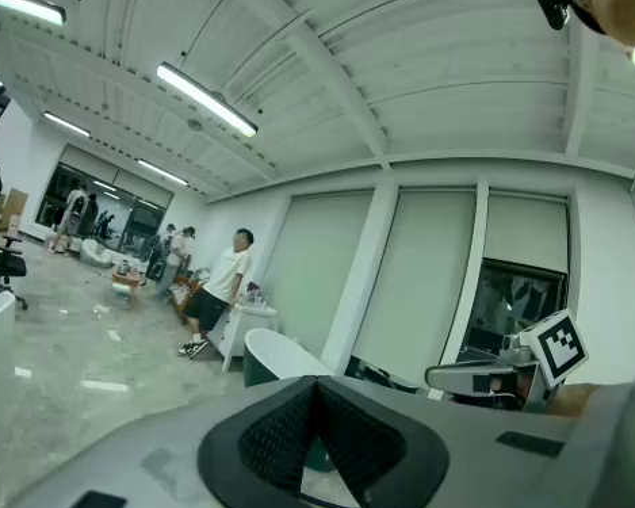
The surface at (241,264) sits 2.2m from the camera.
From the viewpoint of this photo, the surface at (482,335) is 1.3m away.
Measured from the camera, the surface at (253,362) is 1.3m away.
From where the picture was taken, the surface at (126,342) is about 1.5m away.
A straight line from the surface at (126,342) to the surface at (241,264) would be 1.5m long.
